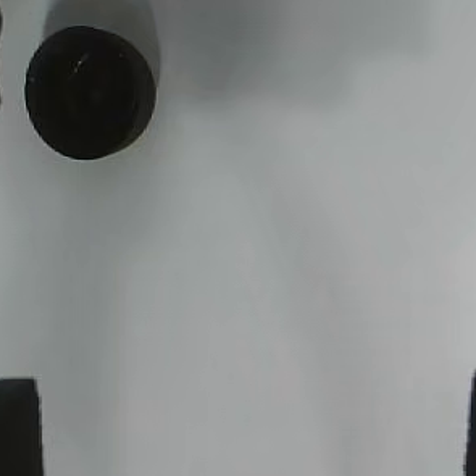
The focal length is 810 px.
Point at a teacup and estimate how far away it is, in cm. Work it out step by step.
Position in the image: (92, 94)
Edge pixels: (30, 64), (147, 123)
Span in the image = √((147 - 30)² + (123 - 64)²) = 131 px
Physical span ≈ 4.9 cm
Distance from the camera = focal length × physical span / span in the image = 810 × 4.9 / 131 = 30.3 cm
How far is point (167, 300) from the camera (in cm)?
34.3
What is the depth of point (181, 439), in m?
0.351
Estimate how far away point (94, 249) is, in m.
0.349
